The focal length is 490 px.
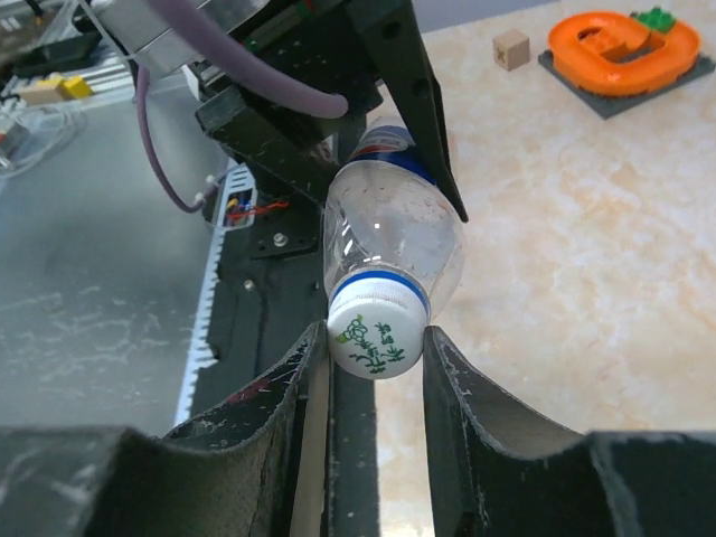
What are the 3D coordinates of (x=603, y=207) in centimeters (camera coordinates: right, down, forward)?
(21.7, -5.4, 41.2)

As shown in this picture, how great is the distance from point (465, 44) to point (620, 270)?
37.8 centimetres

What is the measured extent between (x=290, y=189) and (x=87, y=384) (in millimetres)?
259

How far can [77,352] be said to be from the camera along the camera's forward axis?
1.555ft

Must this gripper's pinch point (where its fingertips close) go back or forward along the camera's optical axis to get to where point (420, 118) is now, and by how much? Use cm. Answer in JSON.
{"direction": "forward", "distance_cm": 7.9}

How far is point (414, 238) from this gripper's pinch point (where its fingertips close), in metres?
0.048

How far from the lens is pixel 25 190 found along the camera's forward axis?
0.665 meters

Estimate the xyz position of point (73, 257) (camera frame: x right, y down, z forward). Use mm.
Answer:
(-316, -12, 559)

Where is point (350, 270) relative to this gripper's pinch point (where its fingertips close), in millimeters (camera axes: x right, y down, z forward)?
(-9, -21, 14)

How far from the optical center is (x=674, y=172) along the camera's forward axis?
41.2cm

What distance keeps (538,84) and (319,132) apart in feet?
1.240

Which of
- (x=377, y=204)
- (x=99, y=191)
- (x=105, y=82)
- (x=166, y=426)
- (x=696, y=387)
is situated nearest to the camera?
(x=377, y=204)

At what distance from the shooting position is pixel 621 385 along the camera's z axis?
0.325 meters

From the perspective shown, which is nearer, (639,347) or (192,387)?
(639,347)

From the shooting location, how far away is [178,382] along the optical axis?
0.423m

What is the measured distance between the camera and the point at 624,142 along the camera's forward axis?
447 mm

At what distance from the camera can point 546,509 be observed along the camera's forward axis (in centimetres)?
3.9

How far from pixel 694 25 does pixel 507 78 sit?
0.707ft

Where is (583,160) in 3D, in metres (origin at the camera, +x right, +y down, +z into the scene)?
(0.216, -0.104, 0.448)

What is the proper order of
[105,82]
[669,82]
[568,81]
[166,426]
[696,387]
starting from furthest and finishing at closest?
[105,82] > [568,81] > [669,82] > [166,426] > [696,387]

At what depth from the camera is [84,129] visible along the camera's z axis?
72.3 centimetres

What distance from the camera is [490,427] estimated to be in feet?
0.245

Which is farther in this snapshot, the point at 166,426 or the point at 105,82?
the point at 105,82

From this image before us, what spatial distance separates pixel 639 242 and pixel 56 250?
0.607 meters

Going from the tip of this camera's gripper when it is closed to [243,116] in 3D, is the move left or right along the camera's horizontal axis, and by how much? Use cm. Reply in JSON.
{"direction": "left", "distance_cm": 5.7}

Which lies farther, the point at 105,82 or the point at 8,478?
the point at 105,82

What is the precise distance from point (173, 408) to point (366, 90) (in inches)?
12.11
